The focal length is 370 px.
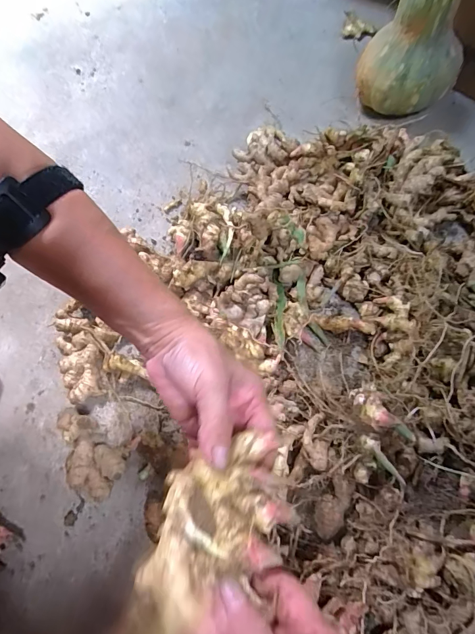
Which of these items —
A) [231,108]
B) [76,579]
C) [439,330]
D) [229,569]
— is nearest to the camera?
[229,569]

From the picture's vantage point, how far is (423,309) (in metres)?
0.475

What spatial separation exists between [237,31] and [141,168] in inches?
18.71

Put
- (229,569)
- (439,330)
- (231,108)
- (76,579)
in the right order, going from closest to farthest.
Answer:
(229,569)
(76,579)
(439,330)
(231,108)

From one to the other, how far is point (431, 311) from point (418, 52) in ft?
1.436

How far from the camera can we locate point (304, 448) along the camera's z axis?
0.417 meters

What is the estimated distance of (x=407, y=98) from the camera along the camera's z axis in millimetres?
644

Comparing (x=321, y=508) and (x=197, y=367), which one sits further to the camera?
(x=321, y=508)

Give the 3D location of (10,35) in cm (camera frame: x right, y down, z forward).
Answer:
(-52.9, -65.6, 80.9)

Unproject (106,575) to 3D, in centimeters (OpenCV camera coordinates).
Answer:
(-14.0, 27.5, 39.5)

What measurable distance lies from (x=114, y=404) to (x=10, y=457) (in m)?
0.134

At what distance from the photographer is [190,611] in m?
0.219

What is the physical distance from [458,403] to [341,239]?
0.254m

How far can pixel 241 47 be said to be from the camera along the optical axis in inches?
31.55

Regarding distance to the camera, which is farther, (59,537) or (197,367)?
(59,537)

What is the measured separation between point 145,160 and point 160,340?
0.475m

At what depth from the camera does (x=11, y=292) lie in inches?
20.41

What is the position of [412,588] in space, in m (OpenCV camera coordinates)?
(0.163, 0.256, 0.369)

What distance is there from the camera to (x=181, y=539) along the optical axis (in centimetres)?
22.8

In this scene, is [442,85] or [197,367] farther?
[442,85]

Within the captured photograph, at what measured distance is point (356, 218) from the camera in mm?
563

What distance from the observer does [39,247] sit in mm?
240

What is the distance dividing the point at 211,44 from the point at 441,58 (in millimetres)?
458
